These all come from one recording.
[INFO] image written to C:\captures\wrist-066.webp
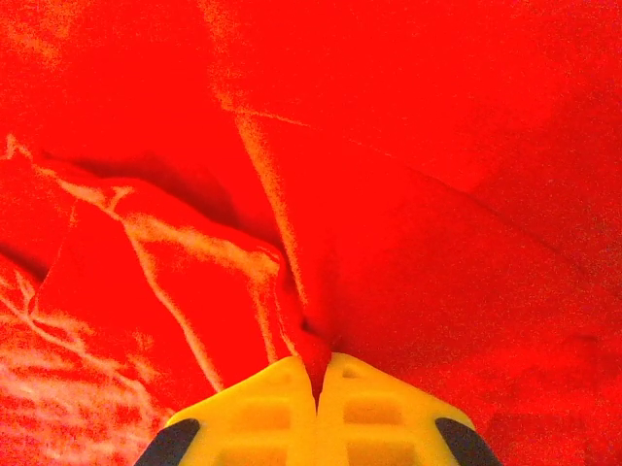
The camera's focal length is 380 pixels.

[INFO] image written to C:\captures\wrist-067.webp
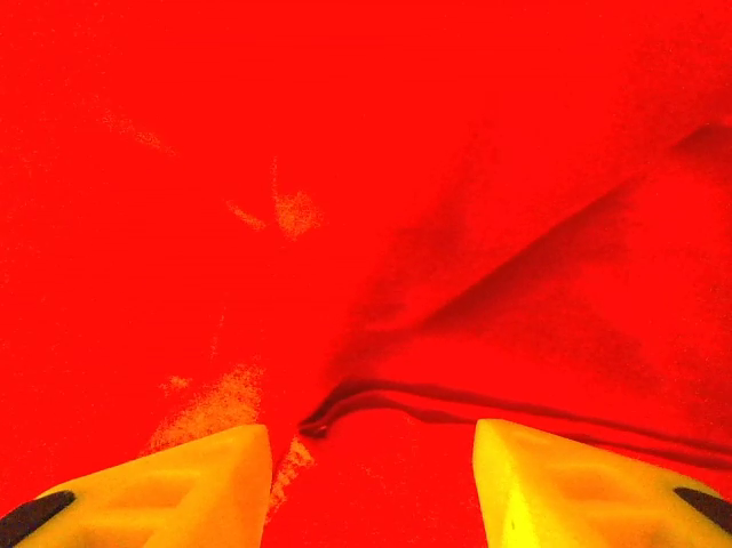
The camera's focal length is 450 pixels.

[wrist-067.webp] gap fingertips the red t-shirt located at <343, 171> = 8.0 centimetres.
